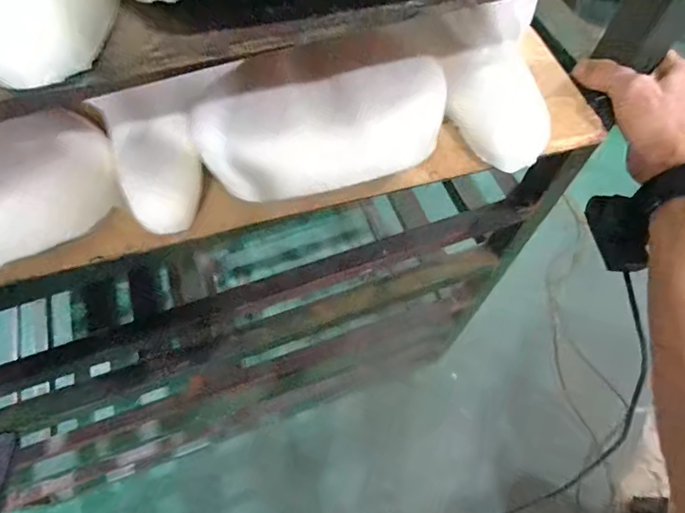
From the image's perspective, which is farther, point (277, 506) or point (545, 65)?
point (277, 506)

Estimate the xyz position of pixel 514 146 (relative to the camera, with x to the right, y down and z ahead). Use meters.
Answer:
(0.134, -0.086, 0.333)

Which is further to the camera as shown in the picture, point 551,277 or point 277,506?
point 551,277

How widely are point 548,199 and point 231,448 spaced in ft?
3.779

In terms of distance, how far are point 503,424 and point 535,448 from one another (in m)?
0.102

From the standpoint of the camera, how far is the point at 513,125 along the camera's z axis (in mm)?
330

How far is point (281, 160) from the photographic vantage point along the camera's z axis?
29.4cm

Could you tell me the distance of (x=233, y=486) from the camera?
127.6cm

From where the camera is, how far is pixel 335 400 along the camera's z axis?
133.6 centimetres

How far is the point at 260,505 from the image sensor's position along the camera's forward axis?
127.0 cm

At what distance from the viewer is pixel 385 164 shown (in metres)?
0.336

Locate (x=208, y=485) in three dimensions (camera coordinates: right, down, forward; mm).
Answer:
(-398, 681, 1270)

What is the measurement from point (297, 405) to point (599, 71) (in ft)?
3.914

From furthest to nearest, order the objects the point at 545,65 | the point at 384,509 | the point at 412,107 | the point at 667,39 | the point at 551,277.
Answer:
the point at 551,277
the point at 384,509
the point at 545,65
the point at 667,39
the point at 412,107

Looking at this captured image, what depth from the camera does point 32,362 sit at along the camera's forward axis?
47.2 cm

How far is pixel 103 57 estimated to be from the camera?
177mm

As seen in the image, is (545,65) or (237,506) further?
(237,506)

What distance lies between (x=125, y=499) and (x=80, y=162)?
4.311 ft

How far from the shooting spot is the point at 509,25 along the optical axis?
0.375m

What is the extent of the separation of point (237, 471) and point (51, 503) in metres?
0.508

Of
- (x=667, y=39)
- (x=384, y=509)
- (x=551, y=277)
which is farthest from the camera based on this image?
(x=551, y=277)

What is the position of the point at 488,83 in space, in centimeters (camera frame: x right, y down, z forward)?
(11.3, -13.3, 32.9)

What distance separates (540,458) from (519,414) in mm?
123
